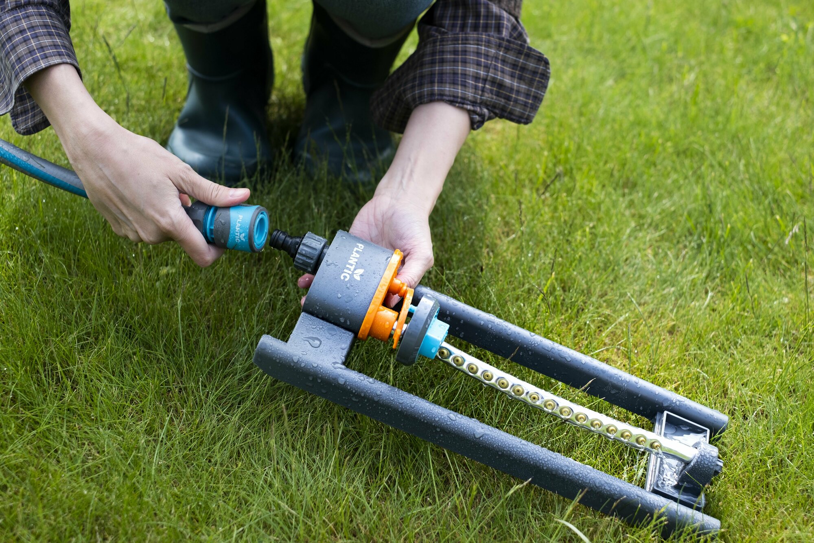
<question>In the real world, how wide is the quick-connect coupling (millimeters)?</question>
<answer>34 mm</answer>
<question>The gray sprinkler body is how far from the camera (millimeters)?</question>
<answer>662 mm</answer>
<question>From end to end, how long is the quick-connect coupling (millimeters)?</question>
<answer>67 mm</answer>
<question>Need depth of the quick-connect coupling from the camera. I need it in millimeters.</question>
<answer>706 mm</answer>
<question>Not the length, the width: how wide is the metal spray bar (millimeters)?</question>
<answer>13 mm</answer>
